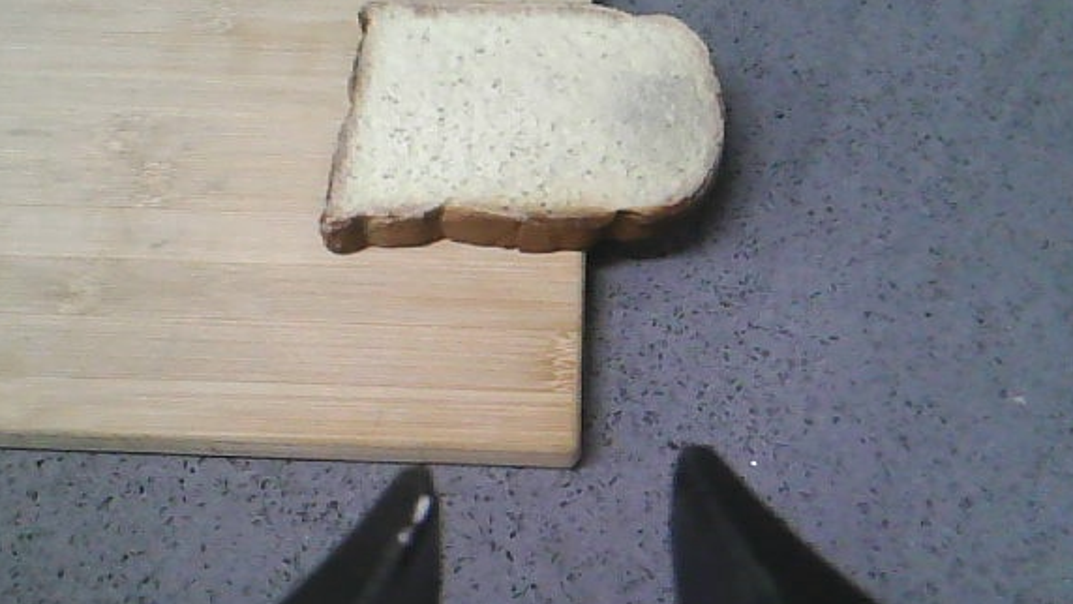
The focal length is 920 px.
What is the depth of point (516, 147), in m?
0.328
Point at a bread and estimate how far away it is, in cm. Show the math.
Pixel: (537, 128)
Edges: (342, 128), (721, 128)
Size in the image = 721 - 342 = 379 px
True size ≈ 13.6 cm
Depth = focal length * true size / size in the image = 920 * 13.6 / 379 = 33.0 cm
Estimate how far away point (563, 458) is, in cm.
28.8
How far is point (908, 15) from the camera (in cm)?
40.8
